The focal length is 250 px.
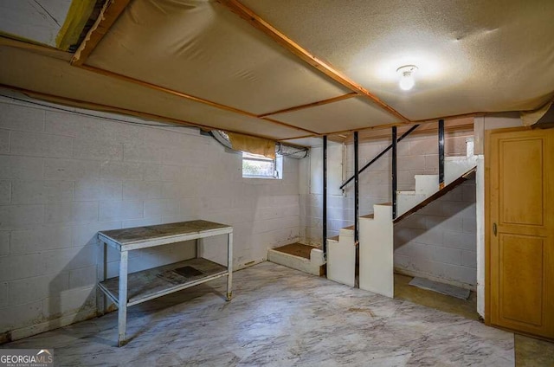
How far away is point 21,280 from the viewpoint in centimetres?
212

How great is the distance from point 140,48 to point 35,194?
1795 mm

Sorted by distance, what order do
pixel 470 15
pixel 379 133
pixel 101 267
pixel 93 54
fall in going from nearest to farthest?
pixel 470 15
pixel 93 54
pixel 101 267
pixel 379 133

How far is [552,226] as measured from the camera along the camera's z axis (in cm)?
213

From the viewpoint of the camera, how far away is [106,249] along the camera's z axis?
99.8 inches

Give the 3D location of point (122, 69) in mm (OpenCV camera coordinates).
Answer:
(-1008, -742, 1619)

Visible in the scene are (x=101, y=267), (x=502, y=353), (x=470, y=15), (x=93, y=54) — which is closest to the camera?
(x=470, y=15)

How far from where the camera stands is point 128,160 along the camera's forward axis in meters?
2.71

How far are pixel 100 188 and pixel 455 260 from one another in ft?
14.4

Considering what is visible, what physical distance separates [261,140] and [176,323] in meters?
2.62

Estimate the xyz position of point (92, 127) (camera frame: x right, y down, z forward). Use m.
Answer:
(-1.84, -0.56, 2.47)

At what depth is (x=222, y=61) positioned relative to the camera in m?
1.48

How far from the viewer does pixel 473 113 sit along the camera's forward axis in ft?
8.27

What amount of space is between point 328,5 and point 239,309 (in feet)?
8.92

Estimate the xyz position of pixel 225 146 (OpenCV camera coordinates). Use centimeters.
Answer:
(-75, -53, 361)

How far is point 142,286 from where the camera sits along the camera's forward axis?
237cm

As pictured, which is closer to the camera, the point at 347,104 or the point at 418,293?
the point at 347,104

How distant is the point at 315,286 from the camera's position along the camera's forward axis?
329 centimetres

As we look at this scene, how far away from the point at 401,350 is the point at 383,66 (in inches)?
85.6

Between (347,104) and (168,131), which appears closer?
(347,104)

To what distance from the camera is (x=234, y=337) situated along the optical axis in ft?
7.16

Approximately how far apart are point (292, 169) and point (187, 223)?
2355 mm
